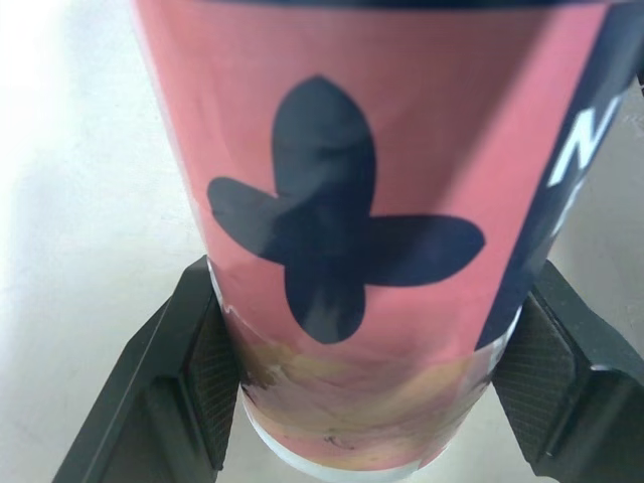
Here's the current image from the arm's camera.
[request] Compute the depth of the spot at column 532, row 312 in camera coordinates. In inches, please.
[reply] 2.5
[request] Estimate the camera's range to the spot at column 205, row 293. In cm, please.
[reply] 6.7
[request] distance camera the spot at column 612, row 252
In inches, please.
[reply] 4.8
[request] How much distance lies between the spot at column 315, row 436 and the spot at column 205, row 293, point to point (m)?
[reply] 0.031
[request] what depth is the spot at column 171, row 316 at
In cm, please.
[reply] 6.4
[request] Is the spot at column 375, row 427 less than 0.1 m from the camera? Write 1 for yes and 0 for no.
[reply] 1
